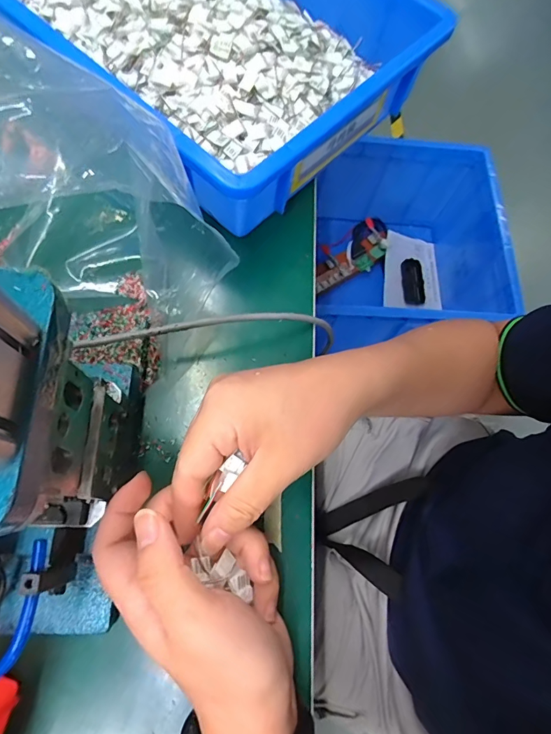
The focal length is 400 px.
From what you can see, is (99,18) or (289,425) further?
(99,18)

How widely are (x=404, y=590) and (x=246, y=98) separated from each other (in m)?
0.48

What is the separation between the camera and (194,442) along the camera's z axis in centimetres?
21.2

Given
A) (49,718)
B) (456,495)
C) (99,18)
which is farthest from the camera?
(99,18)

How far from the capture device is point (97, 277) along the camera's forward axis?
1.109 ft

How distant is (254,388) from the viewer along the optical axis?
0.22 meters

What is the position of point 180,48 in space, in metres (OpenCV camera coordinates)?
(-0.087, -0.290, 0.375)

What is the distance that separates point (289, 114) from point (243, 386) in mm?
299

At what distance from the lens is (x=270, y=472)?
21.7cm

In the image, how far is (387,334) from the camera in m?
0.72

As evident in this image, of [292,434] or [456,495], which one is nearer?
[292,434]

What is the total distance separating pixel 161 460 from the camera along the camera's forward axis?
29.6 cm

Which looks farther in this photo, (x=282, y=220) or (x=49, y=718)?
(x=282, y=220)

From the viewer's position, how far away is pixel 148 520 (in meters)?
0.20

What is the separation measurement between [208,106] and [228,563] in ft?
1.23

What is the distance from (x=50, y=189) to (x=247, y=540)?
0.32m

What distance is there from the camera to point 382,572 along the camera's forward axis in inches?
15.46

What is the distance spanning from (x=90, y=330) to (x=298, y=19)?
1.261 feet

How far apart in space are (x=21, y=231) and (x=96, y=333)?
114 mm

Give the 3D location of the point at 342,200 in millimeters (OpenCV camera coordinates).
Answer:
(159, -395, 970)

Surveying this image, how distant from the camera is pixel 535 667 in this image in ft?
0.80

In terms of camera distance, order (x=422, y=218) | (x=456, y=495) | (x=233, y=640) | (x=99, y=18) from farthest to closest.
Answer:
(x=422, y=218), (x=99, y=18), (x=456, y=495), (x=233, y=640)

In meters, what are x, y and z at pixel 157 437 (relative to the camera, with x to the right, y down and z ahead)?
(-0.088, 0.053, 0.301)
